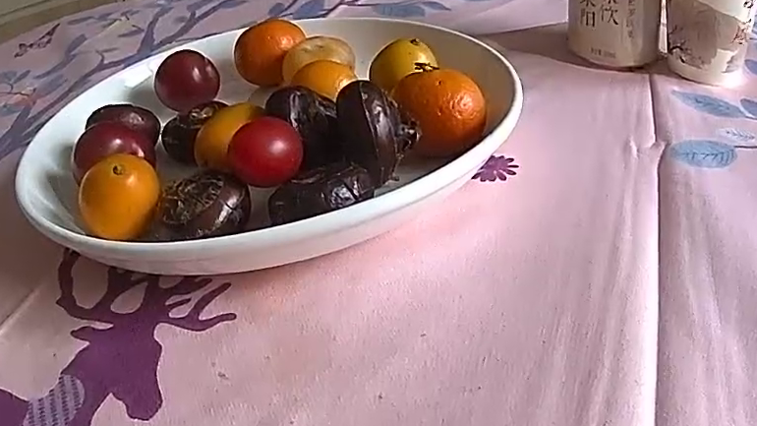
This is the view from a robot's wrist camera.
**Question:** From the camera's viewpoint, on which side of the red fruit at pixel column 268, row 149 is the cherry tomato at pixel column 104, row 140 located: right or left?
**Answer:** Left.

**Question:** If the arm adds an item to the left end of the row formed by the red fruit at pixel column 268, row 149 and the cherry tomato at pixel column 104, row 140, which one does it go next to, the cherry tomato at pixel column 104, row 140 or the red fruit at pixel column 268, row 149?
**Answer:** The cherry tomato.

